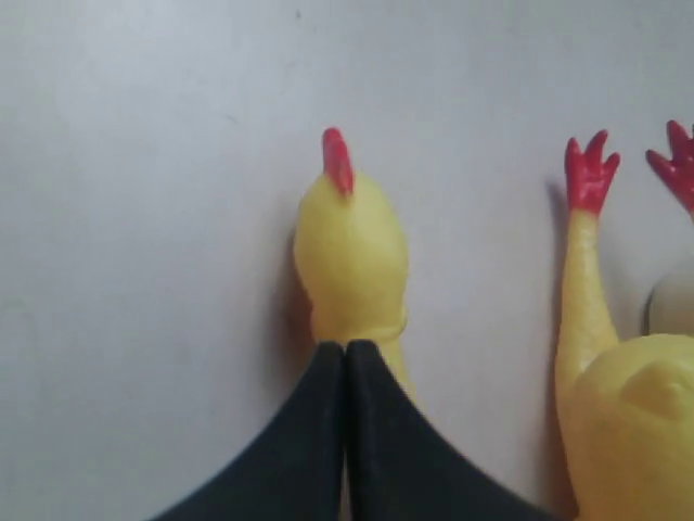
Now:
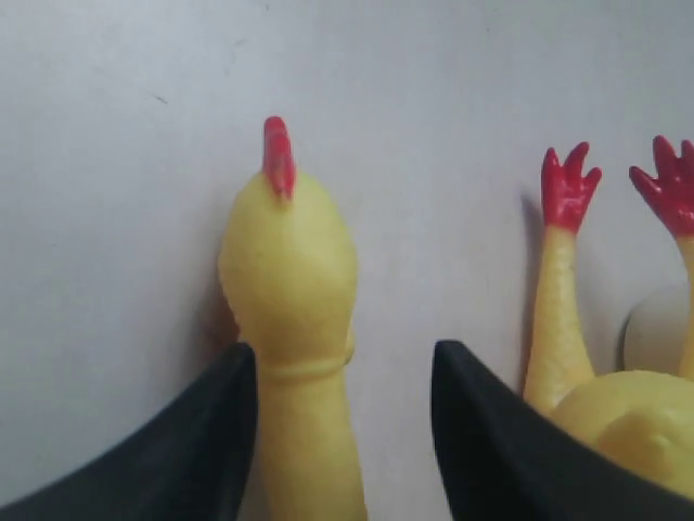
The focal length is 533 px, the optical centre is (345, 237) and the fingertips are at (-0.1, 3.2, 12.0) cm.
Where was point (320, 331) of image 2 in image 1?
[380, 303]
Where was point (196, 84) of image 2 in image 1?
[259, 103]
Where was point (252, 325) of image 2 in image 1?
[324, 301]
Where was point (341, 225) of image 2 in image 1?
[393, 214]
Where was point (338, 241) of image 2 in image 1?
[392, 227]
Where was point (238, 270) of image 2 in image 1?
[312, 257]
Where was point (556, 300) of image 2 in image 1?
[582, 275]
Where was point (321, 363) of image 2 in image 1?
[382, 330]
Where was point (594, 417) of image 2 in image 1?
[617, 374]
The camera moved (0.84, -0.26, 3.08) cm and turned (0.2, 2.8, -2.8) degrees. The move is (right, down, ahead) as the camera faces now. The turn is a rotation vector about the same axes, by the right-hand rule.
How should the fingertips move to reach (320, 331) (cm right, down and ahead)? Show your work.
In image 1: (380, 303)
Lens distortion: small
Corrected for the turn = (380, 303) rotated by (-0.2, -2.8, 2.8) degrees = (351, 306)
Disparity in x = 351 − 320 = 31 px
Pixels from centre = 351 − 345 = 6 px
Depth = (focal length × move right − pixels from centre × move ahead) / disparity = (533 × 0.84 − 6 × 3.08) / 31 = (447.72 − 18.48) / 31 = 429.24 / 31 = 13.8 cm
Right of the camera = (x − centre x) × depth / focal length = (320 − 345) × 13.8 / 533 = -0.6 cm
Down from the camera = (y − centre y) × depth / focal length = (331 − 237) × 13.8 / 533 = 2.4 cm
From the fingertips = (right, down, depth) − fingertips = (-0.6, 2.4, 13.8) − (-0.1, 3.2, 12.0) = (-0.5, -0.8, 1.8) cm
Between the fingers? no
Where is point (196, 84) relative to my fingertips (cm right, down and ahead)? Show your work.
In image 1: (259, 103)
Lens distortion: small
Corrected for the turn = (259, 103) rotated by (-0.2, -2.8, 2.8) degrees = (239, 99)
Disparity in x = 239 − 196 = 43 px
Pixels from centre = 239 − 345 = -106 px
Depth = (focal length × move right − pixels from centre × move ahead) / disparity = (533 × 0.84 − (-106) × 3.08) / 43 = (447.72 − (-326.48)) / 43 = 774.2 / 43 = 18.0 cm
Right of the camera = (x − centre x) × depth / focal length = (196 − 345) × 18.0 / 533 = -5.0 cm
Down from the camera = (y − centre y) × depth / focal length = (84 − 237) × 18.0 / 533 = -5.2 cm
From the fingertips = (right, down, depth) − fingertips = (-5.0, -5.2, 18.0) − (-0.1, 3.2, 12.0) = (-4.9, -8.4, 6.0) cm
Between the fingers? no
